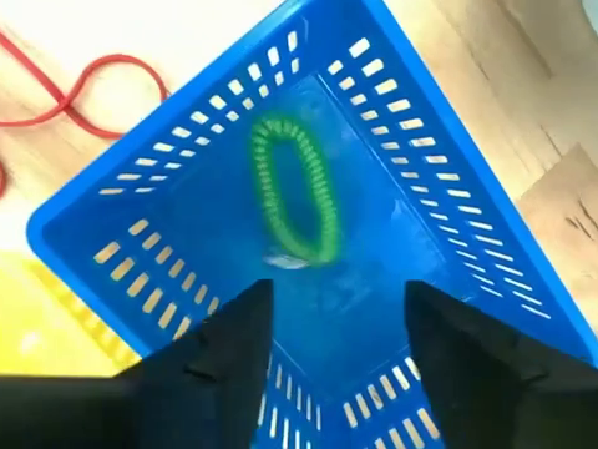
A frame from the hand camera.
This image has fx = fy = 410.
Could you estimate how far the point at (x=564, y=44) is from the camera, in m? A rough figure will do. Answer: 0.16 m
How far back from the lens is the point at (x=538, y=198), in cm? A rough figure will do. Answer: 18 cm
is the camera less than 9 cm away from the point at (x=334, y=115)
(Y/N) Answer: N
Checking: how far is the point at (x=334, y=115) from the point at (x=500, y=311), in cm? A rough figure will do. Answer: 10 cm
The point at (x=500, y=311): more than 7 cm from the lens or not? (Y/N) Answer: Y
